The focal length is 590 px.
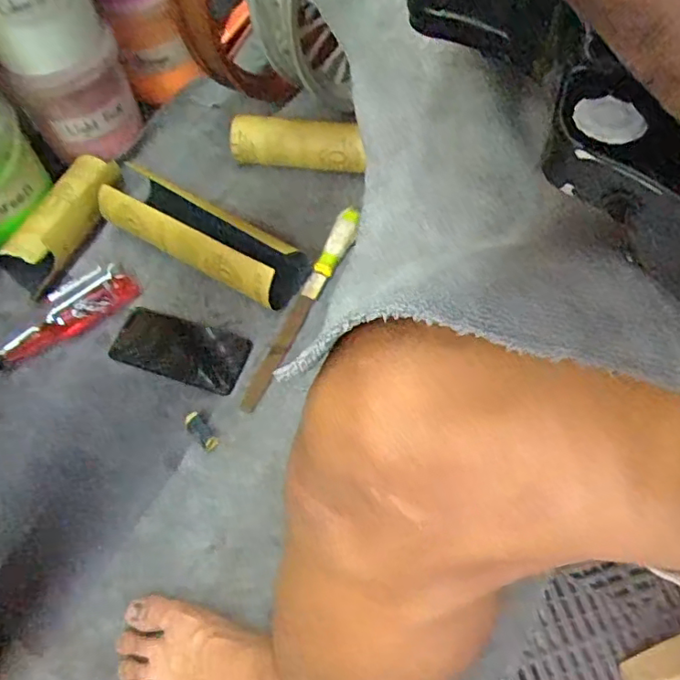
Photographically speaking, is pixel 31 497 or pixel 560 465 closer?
pixel 560 465

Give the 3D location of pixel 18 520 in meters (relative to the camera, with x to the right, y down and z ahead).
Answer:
(-0.349, 0.196, 0.637)

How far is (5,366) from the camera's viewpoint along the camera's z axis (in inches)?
27.91

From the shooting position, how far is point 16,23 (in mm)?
674

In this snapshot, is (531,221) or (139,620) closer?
(531,221)

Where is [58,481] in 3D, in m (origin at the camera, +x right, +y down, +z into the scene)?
(-0.319, 0.160, 0.662)

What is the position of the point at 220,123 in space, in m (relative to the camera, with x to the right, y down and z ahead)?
(-0.188, -0.340, 0.921)

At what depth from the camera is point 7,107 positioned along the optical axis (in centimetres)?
71.6

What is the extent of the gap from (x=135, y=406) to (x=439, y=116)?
1.724 feet

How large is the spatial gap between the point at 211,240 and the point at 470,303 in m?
0.576

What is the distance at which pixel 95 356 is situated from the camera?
0.724 meters

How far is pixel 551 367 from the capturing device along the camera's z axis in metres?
0.166

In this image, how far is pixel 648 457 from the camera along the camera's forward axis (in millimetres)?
163

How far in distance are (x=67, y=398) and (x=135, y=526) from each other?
0.200m

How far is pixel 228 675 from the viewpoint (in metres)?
0.495

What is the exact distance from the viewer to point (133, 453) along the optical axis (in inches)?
26.20

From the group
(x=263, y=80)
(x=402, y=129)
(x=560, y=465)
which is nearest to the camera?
(x=560, y=465)

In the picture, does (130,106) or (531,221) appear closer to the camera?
(531,221)

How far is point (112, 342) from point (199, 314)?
4.58 inches

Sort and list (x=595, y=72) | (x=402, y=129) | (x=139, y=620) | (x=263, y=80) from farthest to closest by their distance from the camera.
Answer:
(x=263, y=80)
(x=139, y=620)
(x=402, y=129)
(x=595, y=72)

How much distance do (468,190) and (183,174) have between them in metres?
0.641

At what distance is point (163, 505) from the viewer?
611 millimetres

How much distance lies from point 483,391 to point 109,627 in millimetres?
550
